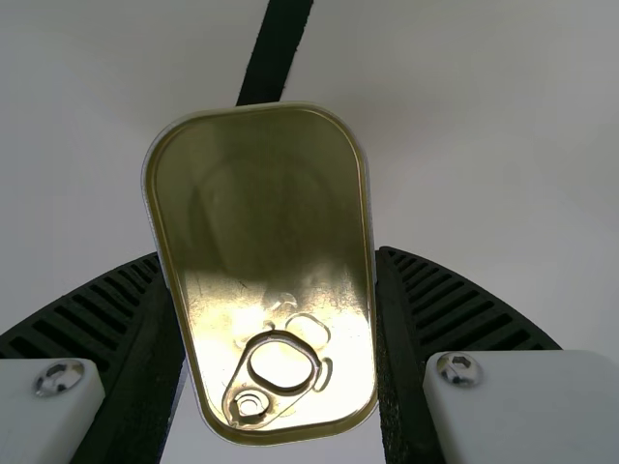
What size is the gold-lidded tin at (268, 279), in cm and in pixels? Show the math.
Real size ≈ 9.1 cm
Endpoints: (244, 106), (292, 440)
Apparent size = √((292 − 244)² + (440 − 106)²) = 337 px
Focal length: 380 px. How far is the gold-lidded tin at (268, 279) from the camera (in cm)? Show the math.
Depth = focal length × real size / apparent size = 380 × 9.1 / 337 = 10.3 cm
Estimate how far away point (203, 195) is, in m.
0.094
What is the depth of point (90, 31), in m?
0.166
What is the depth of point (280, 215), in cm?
9.7
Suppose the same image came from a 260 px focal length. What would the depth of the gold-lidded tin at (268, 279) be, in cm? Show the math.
Depth = focal length × real size / apparent size = 260 × 9.1 / 337 = 7.0 cm
